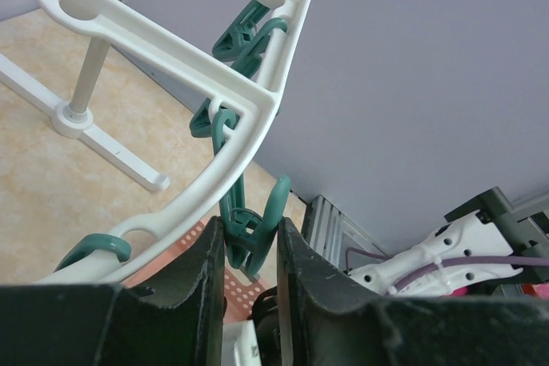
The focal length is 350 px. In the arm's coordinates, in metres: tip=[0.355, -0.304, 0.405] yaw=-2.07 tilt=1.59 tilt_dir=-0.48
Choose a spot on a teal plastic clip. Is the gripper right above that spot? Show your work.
Teal plastic clip: pixel (262, 225)
Going straight down, the gripper lands at: (251, 224)
Offset right in the image ≈ -0.004 m
Offset up in the image ≈ -0.010 m
Image right, in the arm's axes = (cos(yaw), sin(yaw)) = (cos(-2.07), sin(-2.07)) = (-0.479, -0.878)
Image up, in the arm's axes = (-sin(yaw), cos(yaw)) = (0.878, -0.479)
Move = offset right × image right + offset up × image up = -0.004 × (-0.479, -0.878) + (-0.010) × (0.878, -0.479) = (-0.007, 0.008) m
Target = tip + move = (0.355, -0.304) + (-0.007, 0.008) = (0.348, -0.296) m
Length of the move = √((-0.007)² + 0.008²) = 0.011 m
Lined up (within 0.02 m)? 0.011 < 0.02, so yes
